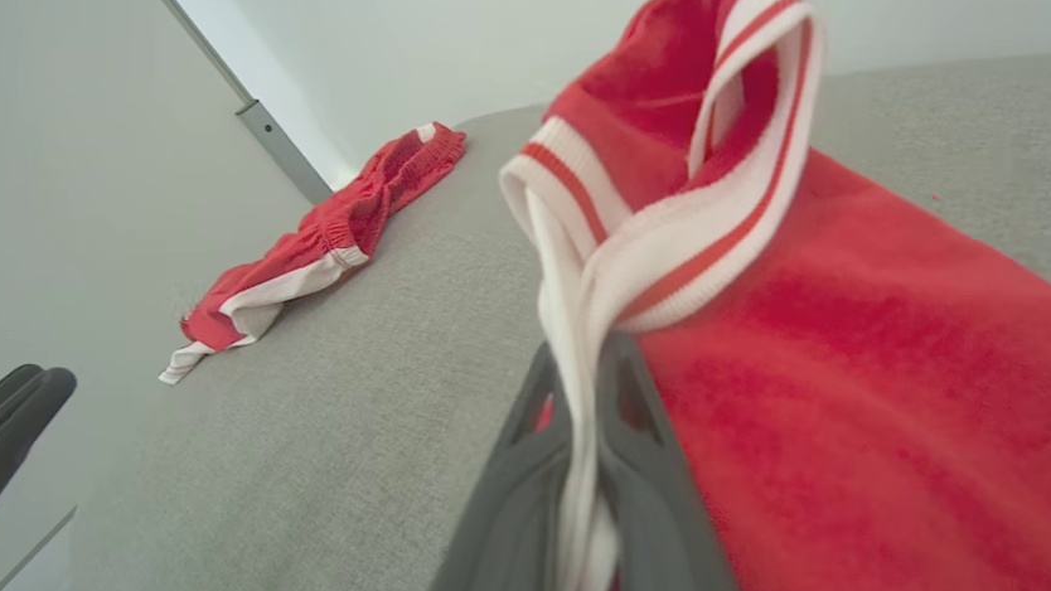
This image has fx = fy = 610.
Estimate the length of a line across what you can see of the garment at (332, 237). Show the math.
True size ≈ 30.6 cm
Opposite edges: (162, 373), (464, 133)
Size in pixels = √((464 - 162)² + (373 - 133)²) = 386 px
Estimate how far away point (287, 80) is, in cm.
104.3
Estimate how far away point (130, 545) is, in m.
0.358
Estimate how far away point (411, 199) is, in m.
0.489
